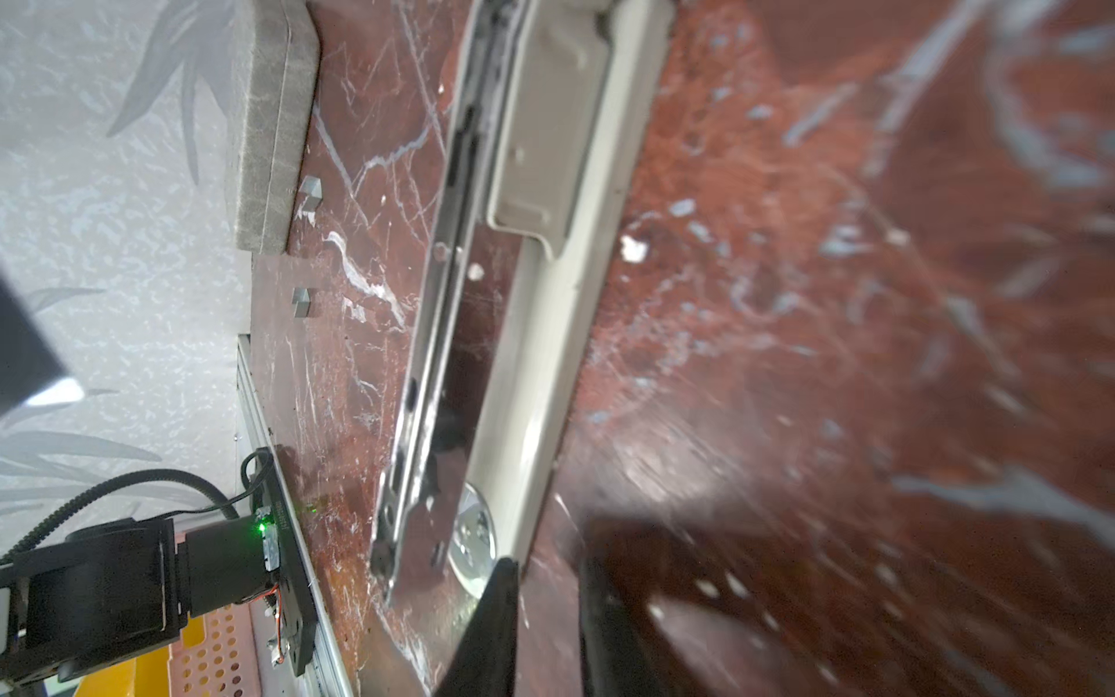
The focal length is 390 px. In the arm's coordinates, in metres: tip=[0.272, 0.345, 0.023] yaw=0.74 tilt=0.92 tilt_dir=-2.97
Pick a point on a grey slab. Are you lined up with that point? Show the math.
Grey slab: at (272, 121)
Spot straight below the gripper: (571, 557)
Gap right in the image ≈ -0.228 m
Gap up in the image ≈ 0.183 m
Image right, in the arm's axes = (cos(yaw), sin(yaw)) = (cos(0.74), sin(0.74)) = (0.738, 0.674)
Image up, in the arm's axes = (-sin(yaw), cos(yaw)) = (-0.674, 0.738)
Move = gap right × image right + gap up × image up = -0.228 × (0.738, 0.674) + 0.183 × (-0.674, 0.738) = (-0.292, -0.019) m
Target = tip + move = (0.272, 0.345) + (-0.292, -0.019) = (-0.020, 0.326) m
Distance to move = √((-0.292)² + (-0.019)²) = 0.293 m
Lined up (within 0.02 m)? 0.293 ≥ 0.02, so no
